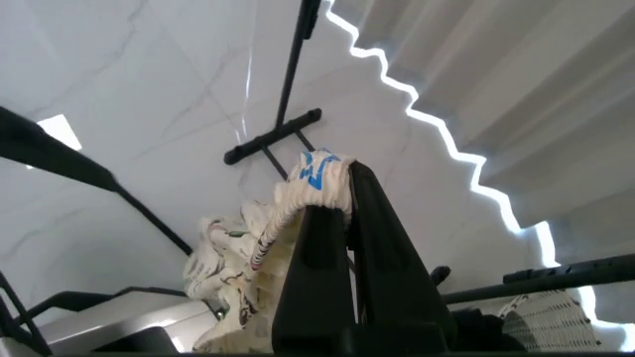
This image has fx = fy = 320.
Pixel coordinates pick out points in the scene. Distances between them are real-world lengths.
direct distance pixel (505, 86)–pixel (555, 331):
0.643 m.
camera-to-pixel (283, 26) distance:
1.368 m.
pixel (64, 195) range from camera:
0.919 m.
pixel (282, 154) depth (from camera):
1.157 m.
